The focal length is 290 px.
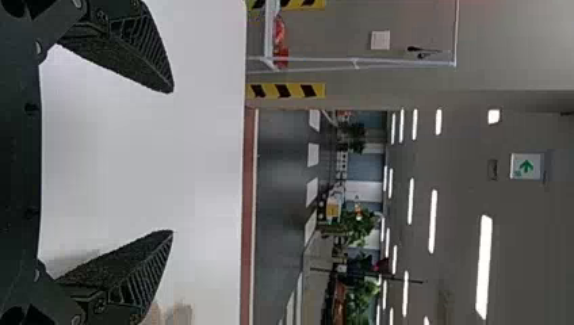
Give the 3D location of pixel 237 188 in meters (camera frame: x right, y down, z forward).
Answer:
(-0.097, 0.054, 0.572)

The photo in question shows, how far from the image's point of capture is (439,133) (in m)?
6.167

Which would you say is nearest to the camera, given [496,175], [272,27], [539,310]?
[272,27]

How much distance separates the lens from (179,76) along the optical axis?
374 millimetres

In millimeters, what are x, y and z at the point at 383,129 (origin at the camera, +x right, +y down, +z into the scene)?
(4774, -1586, 14479)

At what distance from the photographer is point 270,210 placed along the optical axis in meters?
3.852

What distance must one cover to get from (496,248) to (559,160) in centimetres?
146.9

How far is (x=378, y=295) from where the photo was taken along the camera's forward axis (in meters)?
9.931

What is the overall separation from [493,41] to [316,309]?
25.972ft

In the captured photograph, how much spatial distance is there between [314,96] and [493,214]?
3.004 metres

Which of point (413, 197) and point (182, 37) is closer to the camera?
point (182, 37)

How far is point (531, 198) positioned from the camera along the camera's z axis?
283.3 cm

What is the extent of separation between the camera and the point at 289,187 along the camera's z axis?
4.929 meters

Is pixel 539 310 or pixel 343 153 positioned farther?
pixel 343 153

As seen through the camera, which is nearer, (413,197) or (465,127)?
(465,127)

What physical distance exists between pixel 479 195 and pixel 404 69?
9.809 ft

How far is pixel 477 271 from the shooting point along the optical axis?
13.151ft

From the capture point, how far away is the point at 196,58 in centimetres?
41.3

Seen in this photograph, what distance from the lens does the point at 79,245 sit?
0.802ft

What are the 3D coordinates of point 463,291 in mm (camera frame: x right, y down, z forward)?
(2697, 1995, 4437)

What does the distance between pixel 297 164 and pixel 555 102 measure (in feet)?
12.896

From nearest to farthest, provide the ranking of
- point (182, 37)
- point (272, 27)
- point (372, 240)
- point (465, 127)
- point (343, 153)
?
point (182, 37) → point (272, 27) → point (465, 127) → point (372, 240) → point (343, 153)

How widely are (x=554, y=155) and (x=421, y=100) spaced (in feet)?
4.532
